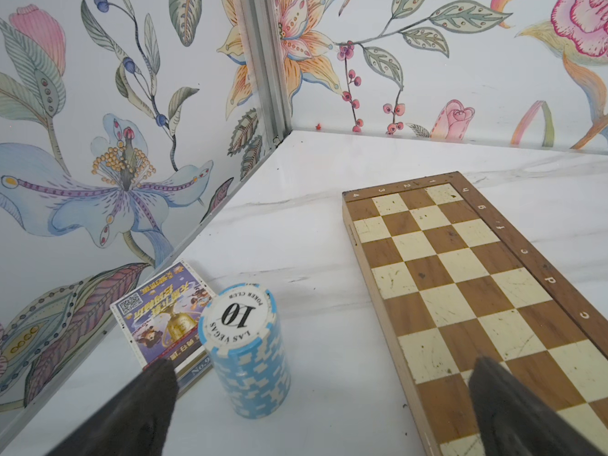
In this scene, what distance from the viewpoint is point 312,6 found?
40.6 cm

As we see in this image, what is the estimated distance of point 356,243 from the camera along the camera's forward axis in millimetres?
252

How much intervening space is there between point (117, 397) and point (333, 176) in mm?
314

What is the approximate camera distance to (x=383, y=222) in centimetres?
25.0

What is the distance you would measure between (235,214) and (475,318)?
0.814 ft

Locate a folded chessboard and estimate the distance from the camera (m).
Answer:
[484,306], 0.187 m

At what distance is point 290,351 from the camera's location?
0.211 m

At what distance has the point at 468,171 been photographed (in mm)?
342

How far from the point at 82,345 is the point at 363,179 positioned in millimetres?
318

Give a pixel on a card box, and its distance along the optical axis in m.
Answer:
(163,310), 0.232 m

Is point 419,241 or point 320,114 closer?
point 419,241

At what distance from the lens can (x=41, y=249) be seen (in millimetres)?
268

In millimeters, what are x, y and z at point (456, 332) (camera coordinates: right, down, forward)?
(88, 56, 177)

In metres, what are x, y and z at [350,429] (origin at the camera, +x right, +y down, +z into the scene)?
(0.026, 0.102, 0.175)

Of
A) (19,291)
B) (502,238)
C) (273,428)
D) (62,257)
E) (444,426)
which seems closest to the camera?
(444,426)

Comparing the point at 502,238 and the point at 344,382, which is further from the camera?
the point at 502,238

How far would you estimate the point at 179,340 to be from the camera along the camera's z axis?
8.31 inches

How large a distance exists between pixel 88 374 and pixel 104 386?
0.063 feet

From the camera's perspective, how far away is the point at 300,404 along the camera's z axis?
188mm
